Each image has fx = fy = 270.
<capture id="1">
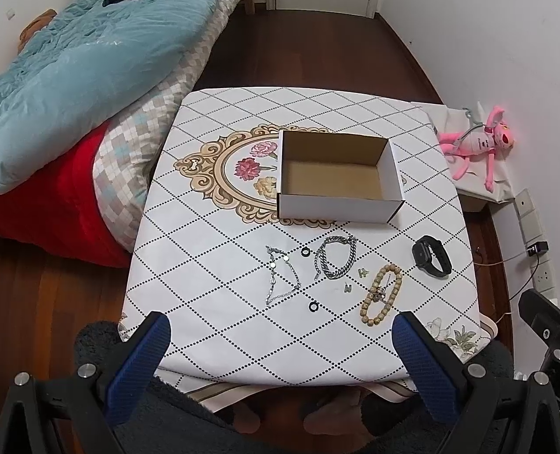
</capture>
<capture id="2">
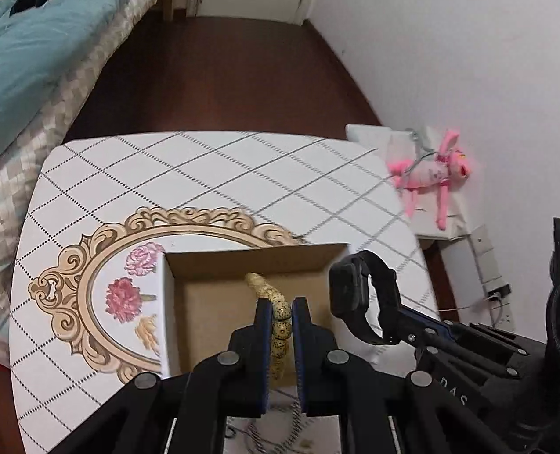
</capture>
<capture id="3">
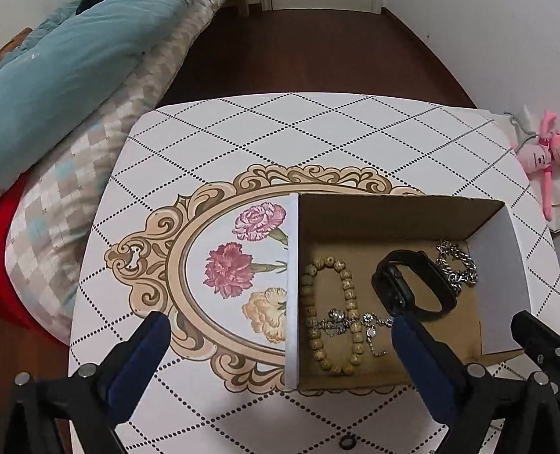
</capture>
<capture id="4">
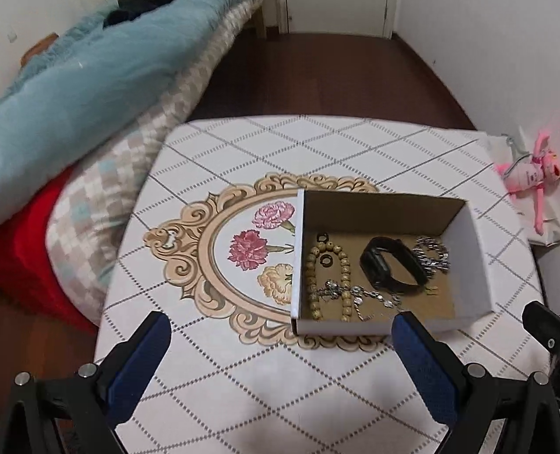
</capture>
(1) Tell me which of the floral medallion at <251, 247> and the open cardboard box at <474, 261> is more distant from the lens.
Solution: floral medallion
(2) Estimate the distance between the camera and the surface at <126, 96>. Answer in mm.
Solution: 367
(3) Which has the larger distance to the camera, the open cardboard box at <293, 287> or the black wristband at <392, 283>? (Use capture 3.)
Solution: black wristband
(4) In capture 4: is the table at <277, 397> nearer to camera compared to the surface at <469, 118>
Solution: yes
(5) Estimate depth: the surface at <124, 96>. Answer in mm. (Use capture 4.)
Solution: 362
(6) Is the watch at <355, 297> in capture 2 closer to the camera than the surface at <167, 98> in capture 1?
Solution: yes
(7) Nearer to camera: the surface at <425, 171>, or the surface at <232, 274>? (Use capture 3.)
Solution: surface at <232, 274>
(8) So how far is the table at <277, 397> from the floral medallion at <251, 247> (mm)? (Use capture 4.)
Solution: 160
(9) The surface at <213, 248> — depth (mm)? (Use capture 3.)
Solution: 234
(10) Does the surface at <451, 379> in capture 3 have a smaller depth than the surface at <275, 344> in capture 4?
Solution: yes
